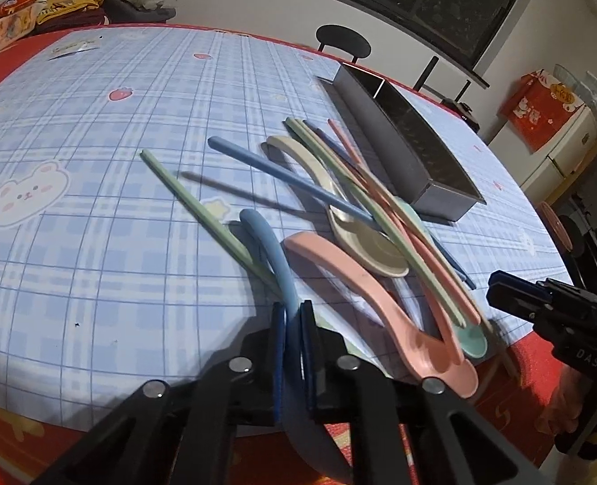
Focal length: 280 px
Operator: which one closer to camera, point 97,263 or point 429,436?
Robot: point 429,436
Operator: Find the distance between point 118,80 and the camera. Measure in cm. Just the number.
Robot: 21.1
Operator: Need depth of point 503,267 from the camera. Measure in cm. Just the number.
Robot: 25.7
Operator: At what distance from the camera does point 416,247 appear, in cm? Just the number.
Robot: 17.7
